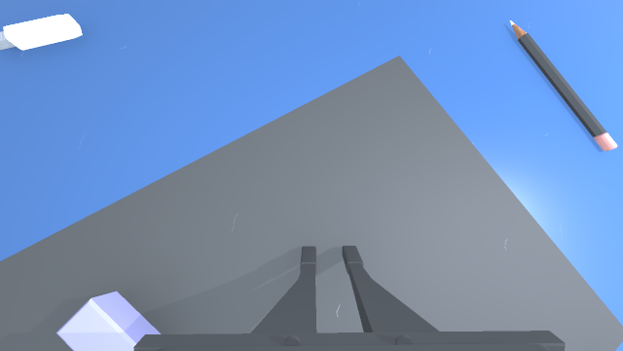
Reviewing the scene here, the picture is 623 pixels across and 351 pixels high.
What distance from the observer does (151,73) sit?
187 millimetres

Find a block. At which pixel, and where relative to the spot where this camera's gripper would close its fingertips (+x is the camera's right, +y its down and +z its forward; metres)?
(106, 326), offset (-0.115, 0.026, -0.038)

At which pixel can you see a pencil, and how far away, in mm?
(565, 90), 213 mm

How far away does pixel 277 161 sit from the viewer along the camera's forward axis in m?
0.177

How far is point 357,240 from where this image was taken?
6.57 inches

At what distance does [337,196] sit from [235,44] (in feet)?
0.499

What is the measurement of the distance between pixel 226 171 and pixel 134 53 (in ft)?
0.407

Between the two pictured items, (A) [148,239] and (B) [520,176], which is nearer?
(A) [148,239]

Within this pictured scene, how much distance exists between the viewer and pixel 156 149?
171 millimetres

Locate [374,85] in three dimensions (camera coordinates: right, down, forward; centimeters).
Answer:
(5.3, -7.6, 20.3)

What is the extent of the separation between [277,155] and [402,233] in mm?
106

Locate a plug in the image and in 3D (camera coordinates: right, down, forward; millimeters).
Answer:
[40, 32], at (-198, -104, 176)

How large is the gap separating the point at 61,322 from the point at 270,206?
0.134 metres

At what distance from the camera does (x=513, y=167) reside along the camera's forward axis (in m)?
0.194

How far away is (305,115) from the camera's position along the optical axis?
0.189 metres

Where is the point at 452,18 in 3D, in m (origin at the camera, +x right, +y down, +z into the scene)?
(0.136, -0.152, 0.233)

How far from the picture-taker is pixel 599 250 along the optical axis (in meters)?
0.182

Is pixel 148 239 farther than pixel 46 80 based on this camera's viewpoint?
No

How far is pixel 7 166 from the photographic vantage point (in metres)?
0.159
